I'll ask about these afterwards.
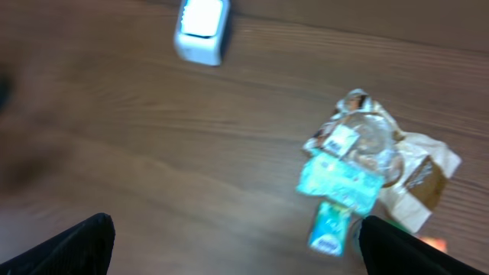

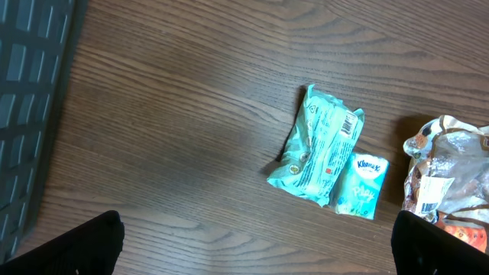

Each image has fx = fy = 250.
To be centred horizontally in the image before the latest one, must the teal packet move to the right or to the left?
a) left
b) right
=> a
